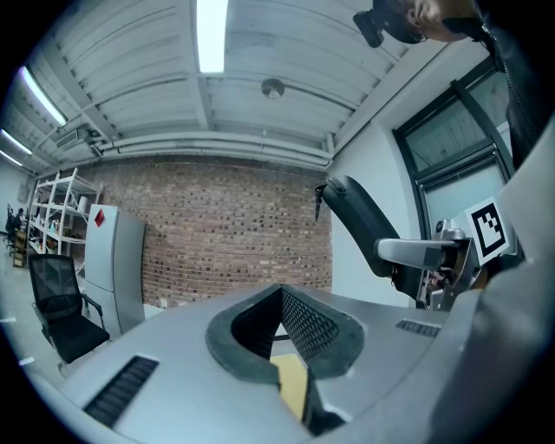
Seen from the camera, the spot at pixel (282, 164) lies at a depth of 1.94m.
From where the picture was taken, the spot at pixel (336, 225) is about 1.83m away.
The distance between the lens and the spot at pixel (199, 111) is 1.09m.
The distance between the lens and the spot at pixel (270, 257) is 1.64m.
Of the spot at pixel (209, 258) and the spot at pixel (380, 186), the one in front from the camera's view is the spot at pixel (380, 186).
